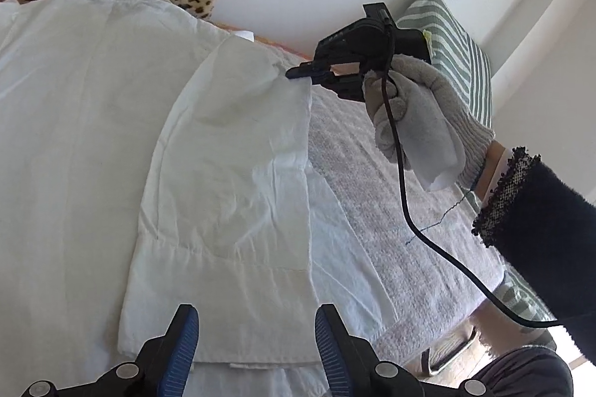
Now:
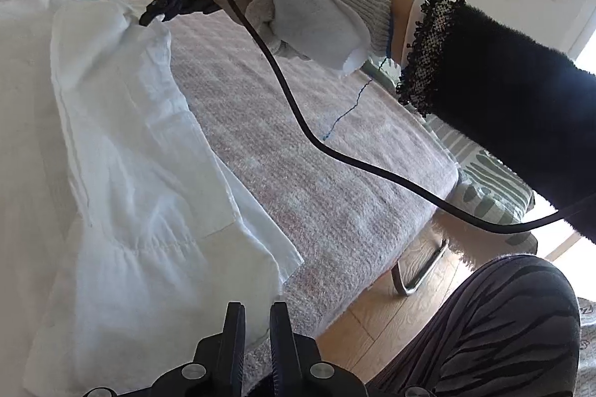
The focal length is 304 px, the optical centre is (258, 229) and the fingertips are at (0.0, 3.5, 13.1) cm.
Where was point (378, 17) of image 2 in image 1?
[476, 153]
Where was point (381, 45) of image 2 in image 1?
[471, 176]
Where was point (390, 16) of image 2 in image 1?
[485, 157]
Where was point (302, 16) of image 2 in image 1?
[424, 126]
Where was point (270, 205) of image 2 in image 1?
[380, 274]
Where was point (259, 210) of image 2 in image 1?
[375, 274]
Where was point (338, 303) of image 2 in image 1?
[410, 355]
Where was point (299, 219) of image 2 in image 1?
[396, 289]
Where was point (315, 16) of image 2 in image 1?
[433, 131]
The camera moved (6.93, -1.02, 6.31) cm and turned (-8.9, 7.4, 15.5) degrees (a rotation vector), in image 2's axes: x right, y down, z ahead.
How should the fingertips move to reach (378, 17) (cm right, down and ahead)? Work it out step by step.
Match in image 1: (476, 153)
Lens distortion: too large to triangulate
Depth by eye ≈ 15.9 cm
Right of the camera ≈ 8.2 cm
Down from the camera ≈ -14.5 cm
From the fingertips = (right, down, depth) - fingertips = (8.2, -14.5, 15.9) - (0.0, 3.5, 13.1) = (8.2, -18.0, 2.8) cm
Between the fingers? no
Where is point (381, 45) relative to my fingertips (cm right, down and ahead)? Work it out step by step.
Match in image 1: (471, 176)
Lens distortion: too large to triangulate
Depth by eye ≈ 17.3 cm
Right of the camera ≈ 8.7 cm
Down from the camera ≈ -13.0 cm
From the fingertips = (right, down, depth) - fingertips = (8.7, -13.0, 17.3) - (0.0, 3.5, 13.1) = (8.7, -16.5, 4.2) cm
Between the fingers? no
